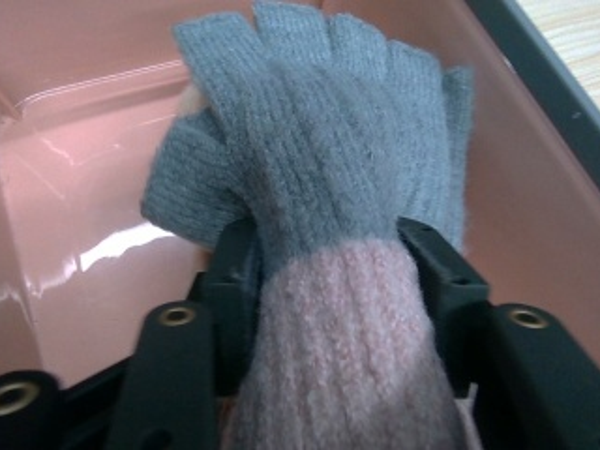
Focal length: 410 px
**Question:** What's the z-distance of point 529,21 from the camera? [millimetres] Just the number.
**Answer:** 131

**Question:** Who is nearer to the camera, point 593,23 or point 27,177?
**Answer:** point 27,177

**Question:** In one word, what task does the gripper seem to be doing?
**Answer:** Grasping

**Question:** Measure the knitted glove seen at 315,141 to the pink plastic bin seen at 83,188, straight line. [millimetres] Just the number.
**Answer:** 135

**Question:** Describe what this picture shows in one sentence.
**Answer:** A black gripper is holding grey and pink knitted gloves over a shiny pink plastic bin.

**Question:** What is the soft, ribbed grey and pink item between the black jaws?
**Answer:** A knitted glove

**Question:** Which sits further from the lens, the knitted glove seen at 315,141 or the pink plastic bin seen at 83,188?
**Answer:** pink plastic bin

